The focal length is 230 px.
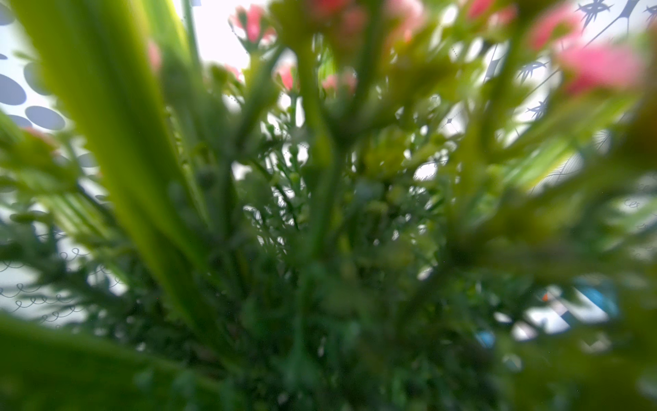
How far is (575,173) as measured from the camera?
0.064 metres

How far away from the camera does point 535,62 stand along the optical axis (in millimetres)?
72

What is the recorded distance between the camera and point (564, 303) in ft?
0.192

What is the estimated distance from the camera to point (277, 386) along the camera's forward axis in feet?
0.262

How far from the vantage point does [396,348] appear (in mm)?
105

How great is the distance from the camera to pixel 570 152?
8.1cm

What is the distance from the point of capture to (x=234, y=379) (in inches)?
2.57
